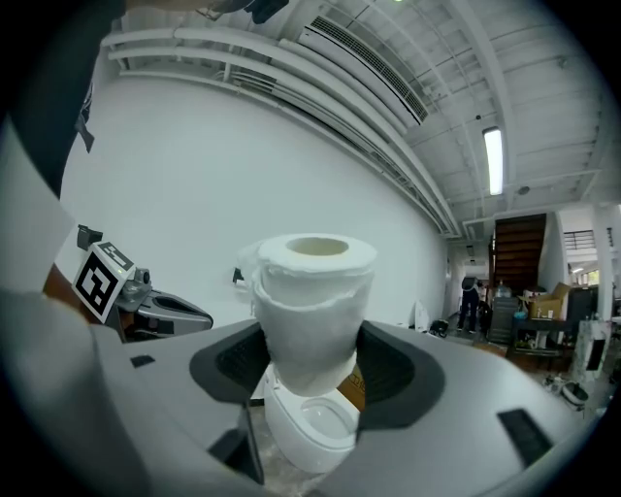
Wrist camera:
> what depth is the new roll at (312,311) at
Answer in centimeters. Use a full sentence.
The estimated depth of the new roll at (312,311) from the camera is 6 cm.
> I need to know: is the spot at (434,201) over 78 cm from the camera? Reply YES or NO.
YES.
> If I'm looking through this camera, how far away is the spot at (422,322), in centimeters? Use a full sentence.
The spot at (422,322) lies at roughly 185 cm from the camera.
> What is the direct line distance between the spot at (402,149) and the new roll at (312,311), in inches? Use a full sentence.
A straight line from the spot at (402,149) to the new roll at (312,311) would be 71 in long.
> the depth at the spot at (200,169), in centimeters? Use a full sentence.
The distance between the lens and the spot at (200,169) is 75 cm.
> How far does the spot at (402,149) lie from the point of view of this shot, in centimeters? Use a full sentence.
In camera coordinates, the spot at (402,149) has a depth of 120 cm.
